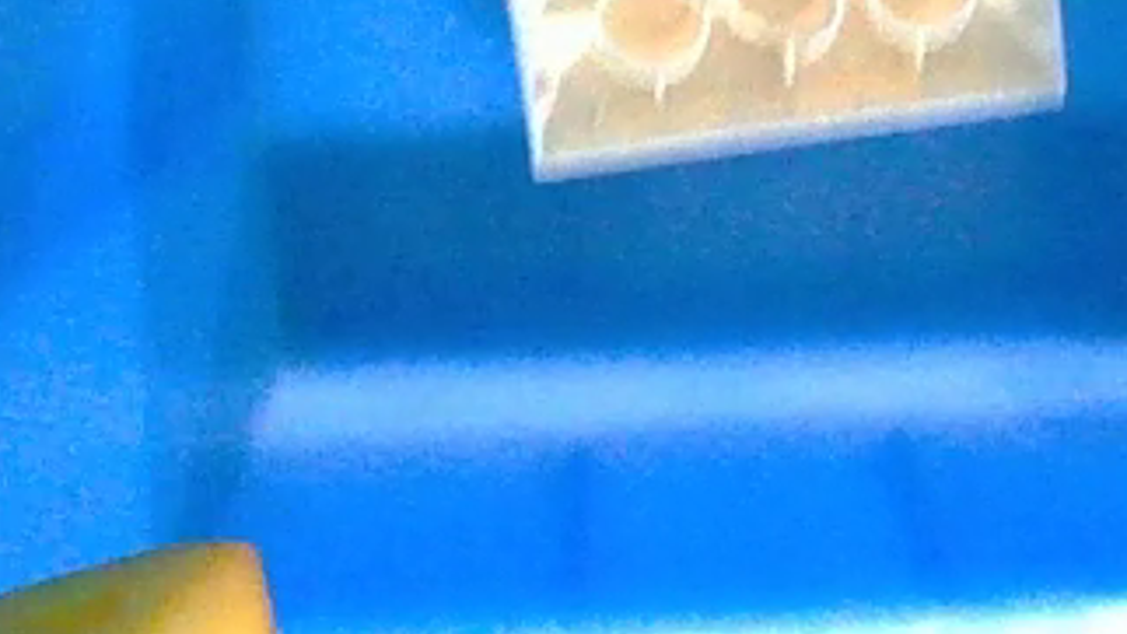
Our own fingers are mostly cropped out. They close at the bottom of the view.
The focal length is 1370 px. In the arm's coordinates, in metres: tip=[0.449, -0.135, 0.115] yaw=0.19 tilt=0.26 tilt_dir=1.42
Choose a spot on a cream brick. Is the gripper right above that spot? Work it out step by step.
Cream brick: at (782, 1)
Spot straight below the gripper: (668, 210)
Error right in the picture ≈ 0.012 m
Error up in the picture ≈ 0.032 m
Picture right, in the arm's axes = (cos(yaw), sin(yaw)) = (cos(0.19), sin(0.19)) = (0.982, 0.189)
Picture up, in the arm's axes = (-sin(yaw), cos(yaw)) = (-0.189, 0.982)
Move = error right · picture right + error up · picture up = 0.012 · (0.982, 0.189) + 0.032 · (-0.189, 0.982) = (0.006, 0.034) m
New position = tip + move = (0.449, -0.135) + (0.006, 0.034) = (0.455, -0.101) m
Distance to move = √(0.006² + 0.034²) = 0.035 m
Lined up (within 0.02 m)? 0.035 ≥ 0.02, so no
